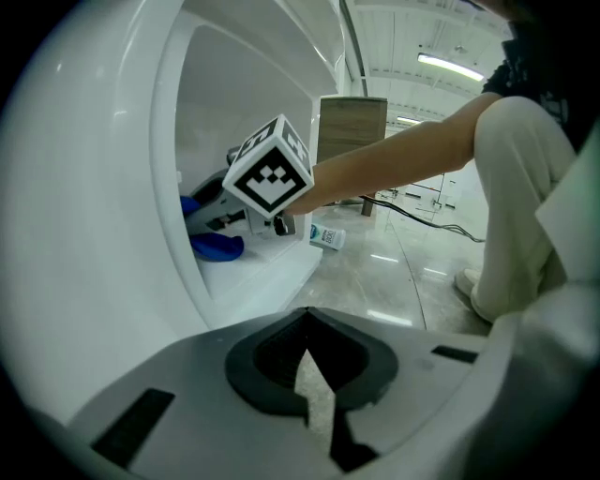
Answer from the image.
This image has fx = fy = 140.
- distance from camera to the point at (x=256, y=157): 10 cm.
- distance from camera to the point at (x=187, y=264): 10 cm.
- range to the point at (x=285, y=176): 12 cm.
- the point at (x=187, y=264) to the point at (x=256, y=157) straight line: 11 cm.
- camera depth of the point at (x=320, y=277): 32 cm.
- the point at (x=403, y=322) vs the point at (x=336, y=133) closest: The point at (x=403, y=322).
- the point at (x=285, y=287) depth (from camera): 23 cm.
